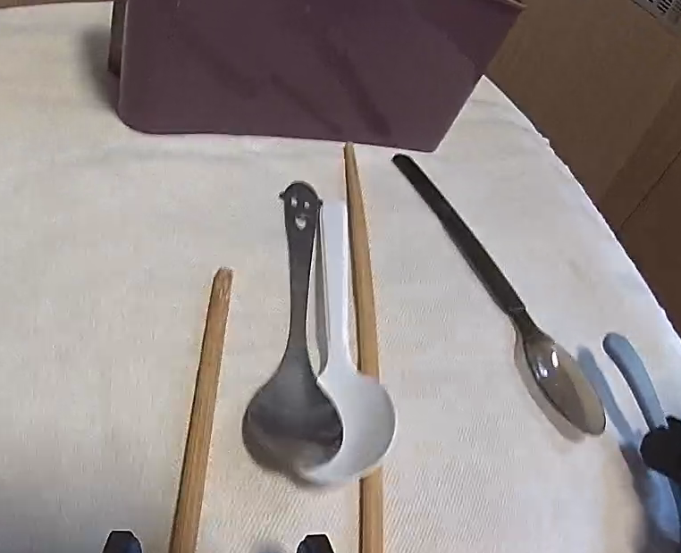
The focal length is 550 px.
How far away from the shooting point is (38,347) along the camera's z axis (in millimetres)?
144

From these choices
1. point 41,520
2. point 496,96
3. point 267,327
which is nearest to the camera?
point 41,520

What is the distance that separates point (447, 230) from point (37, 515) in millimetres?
209

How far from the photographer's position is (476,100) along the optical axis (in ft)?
1.210

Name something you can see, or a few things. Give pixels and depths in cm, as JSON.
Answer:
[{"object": "dark-handled spoon", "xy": [525, 326], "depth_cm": 22.9}, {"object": "wooden chopstick", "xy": [191, 476], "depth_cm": 13.4}, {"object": "steel spoon", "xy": [290, 397], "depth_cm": 16.2}, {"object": "white spoon", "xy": [351, 423], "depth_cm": 16.5}, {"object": "maroon holder", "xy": [303, 58], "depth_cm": 23.0}]

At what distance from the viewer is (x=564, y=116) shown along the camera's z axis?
0.638 meters

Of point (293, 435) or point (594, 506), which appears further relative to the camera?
point (594, 506)

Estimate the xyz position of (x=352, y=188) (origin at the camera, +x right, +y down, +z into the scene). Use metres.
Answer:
(0.006, -0.040, 0.250)

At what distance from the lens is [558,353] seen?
22.1cm

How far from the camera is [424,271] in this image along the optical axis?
0.230 meters

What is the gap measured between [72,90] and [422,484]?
23.3 cm

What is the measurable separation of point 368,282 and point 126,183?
101 millimetres

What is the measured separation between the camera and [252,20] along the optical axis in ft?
0.675

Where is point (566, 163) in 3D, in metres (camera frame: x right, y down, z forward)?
(0.318, -0.169, 0.716)

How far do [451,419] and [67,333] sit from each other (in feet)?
0.424

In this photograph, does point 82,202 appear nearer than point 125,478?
No

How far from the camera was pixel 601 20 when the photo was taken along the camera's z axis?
0.533 meters

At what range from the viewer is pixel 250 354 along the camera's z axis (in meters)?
0.170
